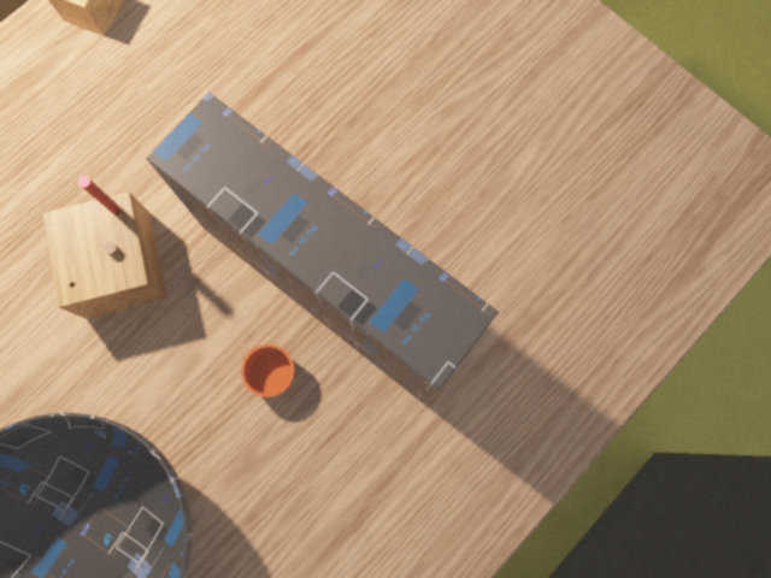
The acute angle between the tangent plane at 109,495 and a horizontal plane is 0 degrees.
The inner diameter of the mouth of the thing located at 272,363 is 1.2 inches.
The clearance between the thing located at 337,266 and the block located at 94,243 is 1.4 inches.
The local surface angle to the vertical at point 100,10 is 0 degrees.
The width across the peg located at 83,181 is 0.3 inches.
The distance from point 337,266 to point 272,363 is 5.3 inches.
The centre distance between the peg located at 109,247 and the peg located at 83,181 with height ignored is 1.1 inches.
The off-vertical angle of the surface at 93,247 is 90 degrees.
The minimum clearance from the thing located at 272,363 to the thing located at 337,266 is 1.2 inches.
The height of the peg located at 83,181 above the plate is 2.0 inches.
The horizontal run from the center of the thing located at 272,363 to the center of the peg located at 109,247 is 5.0 inches.
